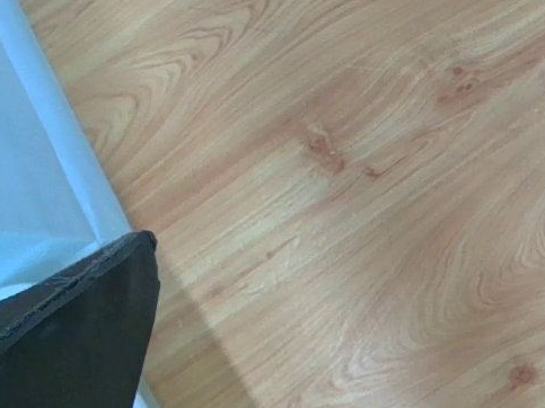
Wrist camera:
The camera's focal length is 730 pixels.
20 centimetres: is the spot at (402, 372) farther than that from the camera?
Yes.

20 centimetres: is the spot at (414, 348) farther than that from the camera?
Yes.

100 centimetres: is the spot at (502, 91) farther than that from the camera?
No.

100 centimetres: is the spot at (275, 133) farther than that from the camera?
No.

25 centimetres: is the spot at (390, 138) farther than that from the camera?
Yes.

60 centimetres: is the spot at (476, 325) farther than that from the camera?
No.

